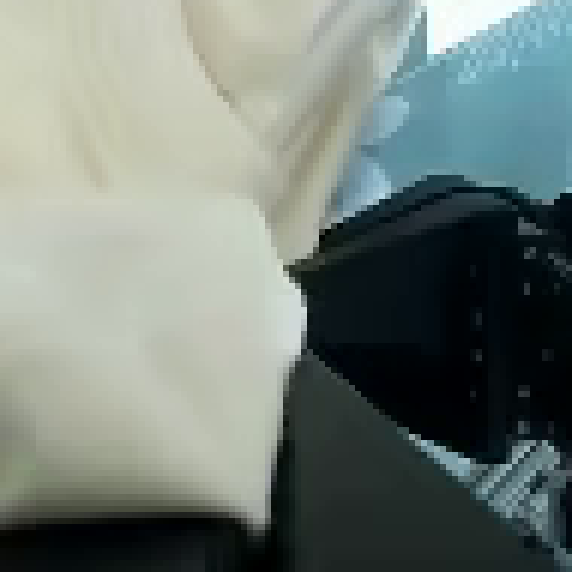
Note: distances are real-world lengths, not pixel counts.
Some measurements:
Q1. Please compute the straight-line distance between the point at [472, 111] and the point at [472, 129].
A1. 0.3 inches

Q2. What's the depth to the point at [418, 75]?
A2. 16.7 inches

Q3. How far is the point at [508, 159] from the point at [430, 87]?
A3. 2.8 inches

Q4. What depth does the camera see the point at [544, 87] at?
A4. 19.6 inches

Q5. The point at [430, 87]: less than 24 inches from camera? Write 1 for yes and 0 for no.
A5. 1

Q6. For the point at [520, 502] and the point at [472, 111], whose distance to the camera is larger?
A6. the point at [520, 502]

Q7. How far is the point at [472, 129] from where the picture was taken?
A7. 18.2 inches

